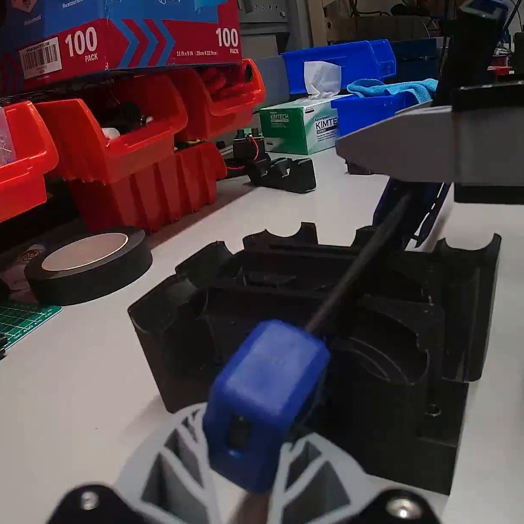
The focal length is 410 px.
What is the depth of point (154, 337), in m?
0.168
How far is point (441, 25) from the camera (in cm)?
112.8
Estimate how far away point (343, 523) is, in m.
0.073
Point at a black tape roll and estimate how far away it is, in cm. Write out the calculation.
Position in the image: (84, 269)
Endpoints: (30, 286), (148, 247)
Size in pixels = √((148 − 30)² + (286 − 247)²) = 124 px
True size ≈ 10.3 cm
Depth = focal length × true size ÷ size in pixels = 410 × 10.3 ÷ 124 = 34.1 cm
